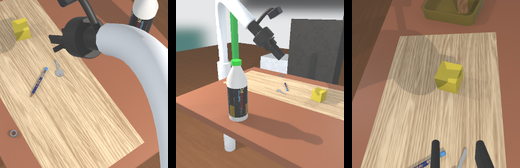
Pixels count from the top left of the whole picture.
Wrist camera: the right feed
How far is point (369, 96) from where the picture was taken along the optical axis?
0.378 metres

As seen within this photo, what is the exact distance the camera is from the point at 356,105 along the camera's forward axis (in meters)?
0.371

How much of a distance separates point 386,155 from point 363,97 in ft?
0.462

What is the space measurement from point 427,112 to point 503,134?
13.9 cm

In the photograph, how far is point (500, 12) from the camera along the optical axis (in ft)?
1.450

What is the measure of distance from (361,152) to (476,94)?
0.238m

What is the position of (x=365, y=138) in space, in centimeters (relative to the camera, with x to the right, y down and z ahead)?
(-13.3, 10.3, 33.0)

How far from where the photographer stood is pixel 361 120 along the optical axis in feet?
1.151

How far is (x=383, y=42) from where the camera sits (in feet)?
1.503

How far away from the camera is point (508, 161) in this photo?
0.885 ft

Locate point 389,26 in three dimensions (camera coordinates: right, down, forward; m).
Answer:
(-0.129, -0.161, 0.488)

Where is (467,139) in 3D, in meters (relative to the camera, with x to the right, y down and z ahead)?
(0.053, 0.095, 0.297)

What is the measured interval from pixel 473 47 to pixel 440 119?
0.598ft

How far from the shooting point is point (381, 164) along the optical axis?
0.300 metres

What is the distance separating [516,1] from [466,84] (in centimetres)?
28.3

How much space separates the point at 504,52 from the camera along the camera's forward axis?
0.376 m

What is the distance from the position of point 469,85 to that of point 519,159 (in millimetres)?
153

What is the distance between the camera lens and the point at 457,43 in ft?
1.354
